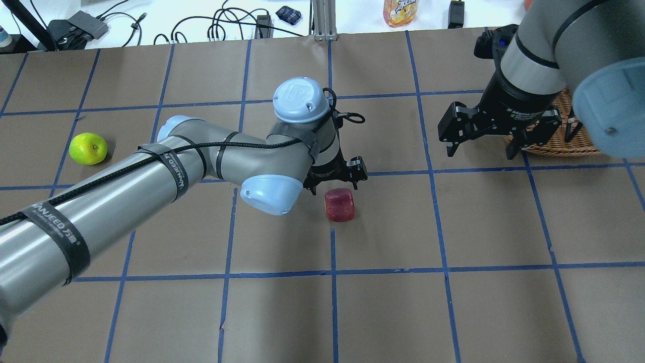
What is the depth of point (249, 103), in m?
0.990
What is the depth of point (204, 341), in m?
0.741
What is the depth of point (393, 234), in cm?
81.3
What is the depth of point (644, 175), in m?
0.837
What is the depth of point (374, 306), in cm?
74.9
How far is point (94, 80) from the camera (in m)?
1.055
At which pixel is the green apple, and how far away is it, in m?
(87, 149), 0.874 m
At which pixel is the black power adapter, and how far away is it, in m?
(456, 9), 1.174 m
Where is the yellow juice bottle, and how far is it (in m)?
(396, 13), 1.139 m
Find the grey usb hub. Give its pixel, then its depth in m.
(91, 25), 1.226 m
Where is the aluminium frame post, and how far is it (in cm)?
(323, 11), 97.2 cm
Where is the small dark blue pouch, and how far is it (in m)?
(292, 16), 1.202 m
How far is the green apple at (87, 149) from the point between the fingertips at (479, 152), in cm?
89.1
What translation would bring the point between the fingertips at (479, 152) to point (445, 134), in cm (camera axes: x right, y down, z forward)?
-7.3, -2.1, -5.3
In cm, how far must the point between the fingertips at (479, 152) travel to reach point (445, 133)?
9.4
